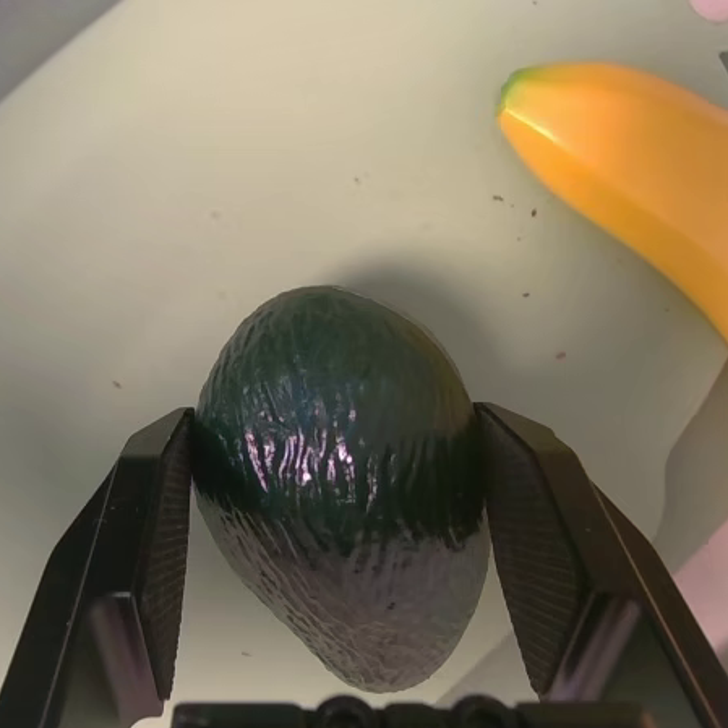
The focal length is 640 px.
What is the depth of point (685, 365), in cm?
16.1
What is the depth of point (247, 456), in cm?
11.2
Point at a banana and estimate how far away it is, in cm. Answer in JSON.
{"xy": [680, 179], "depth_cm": 14.5}
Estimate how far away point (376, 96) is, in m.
0.153
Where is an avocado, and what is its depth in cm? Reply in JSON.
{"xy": [338, 436], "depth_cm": 10.8}
